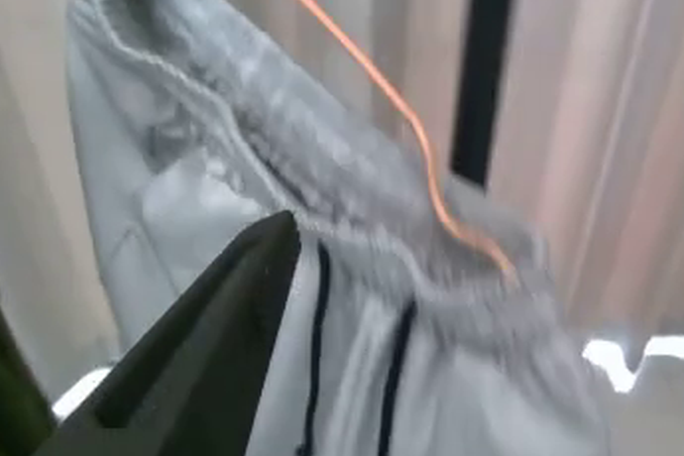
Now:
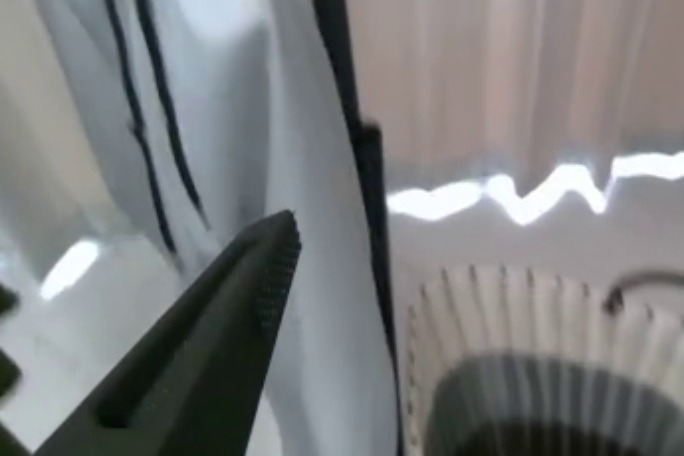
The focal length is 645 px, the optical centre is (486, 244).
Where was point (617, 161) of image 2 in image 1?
[651, 342]
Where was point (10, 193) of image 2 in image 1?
[40, 314]
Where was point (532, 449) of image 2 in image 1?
out of view
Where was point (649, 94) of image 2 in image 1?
out of view
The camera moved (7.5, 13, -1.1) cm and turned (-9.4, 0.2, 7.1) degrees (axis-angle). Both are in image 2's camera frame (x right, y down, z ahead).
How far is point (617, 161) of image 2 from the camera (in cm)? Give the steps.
Same point in image 1: (651, 342)
Lens distortion: small
Without the rotation = (651, 342) rotated by (9.4, -0.2, -7.1) degrees = (651, 215)
Parallax in y = 215 - 161 = 54 px
Pixels from centre = 215 - 244 = -29 px
Depth = (focal length * move down - pixels from centre * move ahead) / parallax = (645 * 13 - (-29) * (-1.1)) / 54 = (8385 - 31.9) / 54 = 8353.1 / 54 = 154.7 cm
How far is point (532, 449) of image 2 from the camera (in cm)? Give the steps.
Same point in image 1: out of view, so can't triangulate
Depth ≈ 97.7 cm
